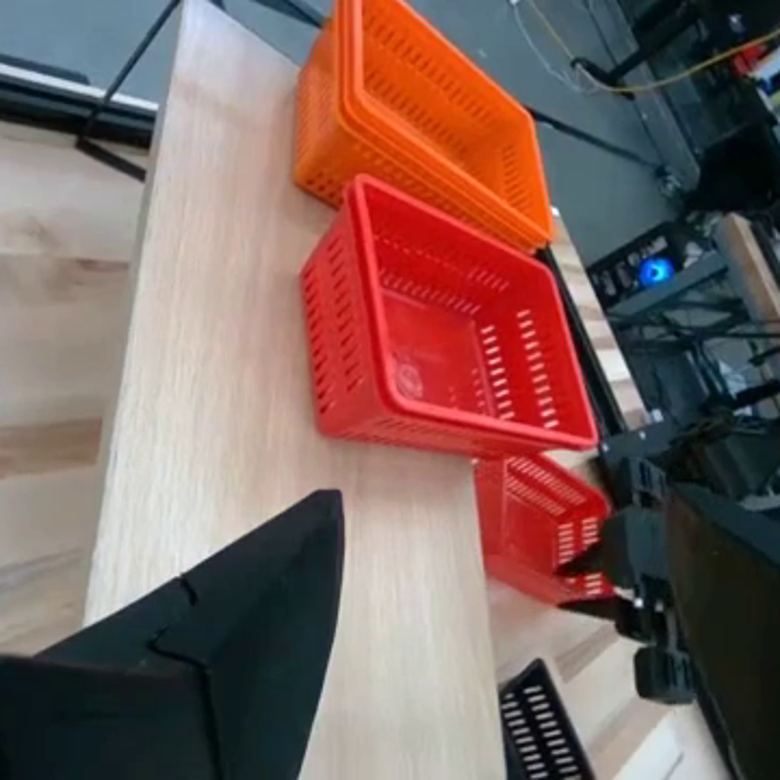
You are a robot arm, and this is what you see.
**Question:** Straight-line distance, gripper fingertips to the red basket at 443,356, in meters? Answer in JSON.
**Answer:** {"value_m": 0.296}

